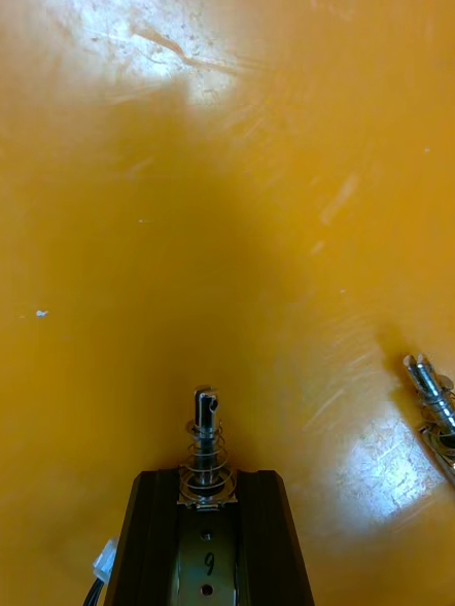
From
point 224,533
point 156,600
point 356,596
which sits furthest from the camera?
point 356,596

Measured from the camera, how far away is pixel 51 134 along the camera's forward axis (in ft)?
0.247

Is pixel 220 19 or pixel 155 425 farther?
pixel 155 425

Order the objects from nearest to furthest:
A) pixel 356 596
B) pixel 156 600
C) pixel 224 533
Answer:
pixel 156 600 → pixel 224 533 → pixel 356 596

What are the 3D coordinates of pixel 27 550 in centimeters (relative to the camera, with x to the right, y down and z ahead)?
(-5.3, 6.5, 10.5)

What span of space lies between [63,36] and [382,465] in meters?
0.124

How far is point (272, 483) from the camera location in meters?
0.095

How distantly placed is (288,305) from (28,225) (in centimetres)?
5.8

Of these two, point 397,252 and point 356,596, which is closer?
point 397,252

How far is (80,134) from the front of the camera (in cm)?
7.6

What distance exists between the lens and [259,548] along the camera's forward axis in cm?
7.8

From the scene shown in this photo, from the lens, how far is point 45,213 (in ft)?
0.261

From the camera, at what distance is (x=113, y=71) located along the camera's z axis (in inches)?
2.90

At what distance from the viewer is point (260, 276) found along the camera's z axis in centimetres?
9.0

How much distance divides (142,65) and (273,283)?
51mm

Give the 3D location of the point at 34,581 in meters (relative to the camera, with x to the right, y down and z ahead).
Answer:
(-0.052, 0.076, 0.109)

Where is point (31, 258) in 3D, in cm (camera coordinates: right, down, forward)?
(-4.1, -0.9, 8.2)

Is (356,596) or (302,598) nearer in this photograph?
(302,598)

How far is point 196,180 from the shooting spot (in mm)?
82

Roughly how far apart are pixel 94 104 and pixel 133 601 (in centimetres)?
8.9

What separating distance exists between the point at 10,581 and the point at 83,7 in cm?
13.8

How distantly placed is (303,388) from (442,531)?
0.068 meters

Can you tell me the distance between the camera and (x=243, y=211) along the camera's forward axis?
85 millimetres
